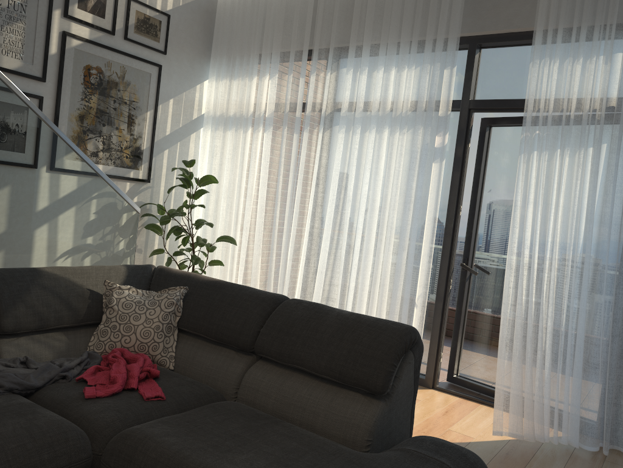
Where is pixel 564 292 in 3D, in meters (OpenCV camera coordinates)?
(1.49, 0.35, 3.17)

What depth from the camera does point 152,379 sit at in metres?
2.21

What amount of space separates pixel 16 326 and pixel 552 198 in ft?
9.63

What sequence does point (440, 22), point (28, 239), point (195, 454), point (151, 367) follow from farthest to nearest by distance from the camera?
point (440, 22) > point (28, 239) > point (151, 367) > point (195, 454)

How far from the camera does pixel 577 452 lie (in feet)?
9.95

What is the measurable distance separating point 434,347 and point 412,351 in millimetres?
1795

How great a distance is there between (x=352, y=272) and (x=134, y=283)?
172 cm

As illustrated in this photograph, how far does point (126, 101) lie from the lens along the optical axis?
429 cm

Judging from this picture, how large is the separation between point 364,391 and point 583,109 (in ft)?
7.09

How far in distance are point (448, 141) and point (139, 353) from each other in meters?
2.59

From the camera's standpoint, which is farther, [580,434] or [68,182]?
[580,434]

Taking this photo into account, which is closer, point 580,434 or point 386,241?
point 580,434

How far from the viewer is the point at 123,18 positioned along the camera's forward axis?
4.20 meters

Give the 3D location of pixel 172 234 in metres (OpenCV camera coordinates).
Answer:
(-1.25, 0.00, 4.87)

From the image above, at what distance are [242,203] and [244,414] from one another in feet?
9.42

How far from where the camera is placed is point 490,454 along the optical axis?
113 inches

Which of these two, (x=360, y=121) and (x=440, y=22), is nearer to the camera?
(x=440, y=22)

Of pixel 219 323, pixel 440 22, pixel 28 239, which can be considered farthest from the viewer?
pixel 440 22

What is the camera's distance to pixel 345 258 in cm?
400

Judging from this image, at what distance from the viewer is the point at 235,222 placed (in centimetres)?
462

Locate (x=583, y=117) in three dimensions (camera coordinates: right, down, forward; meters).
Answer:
(1.56, -0.67, 3.10)

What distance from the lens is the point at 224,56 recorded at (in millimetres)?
4755

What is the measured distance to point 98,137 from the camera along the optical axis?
414cm
